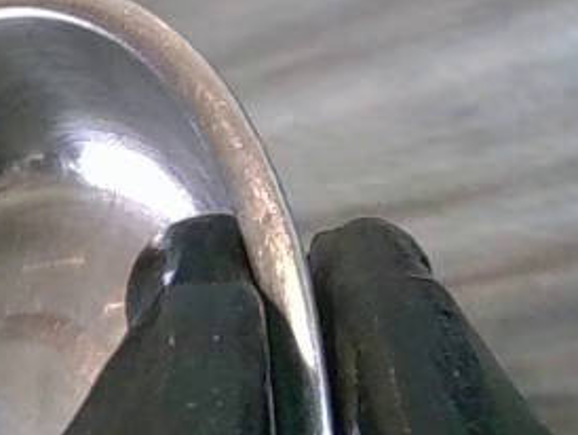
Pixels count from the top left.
Quick one: depth of point column 283, row 376? No need to be exact.
approximately 8 cm
Please tell me the depth of point column 13, row 421 as seen from the camera. No need to be exact.
approximately 15 cm
need distance point column 543, row 191 to point column 380, row 319
No need to be exact.
approximately 16 cm
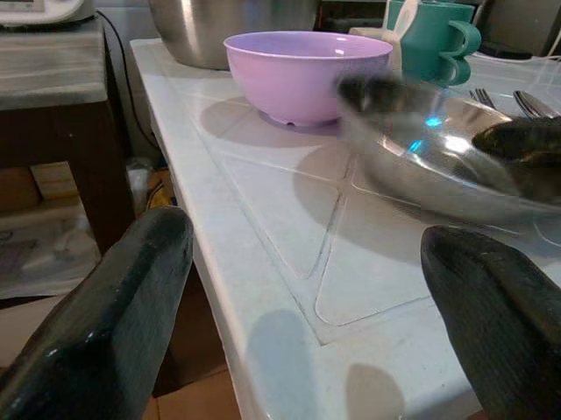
Quick one: depth of point column 295, row 317? No need to be exact.
approximately 14 cm
Please tell me the depth of point column 481, row 294 as seen from the camera. No need to be exact.
approximately 7 cm
need distance point column 286, row 300 to point column 408, row 132
No need to be exact.
approximately 19 cm
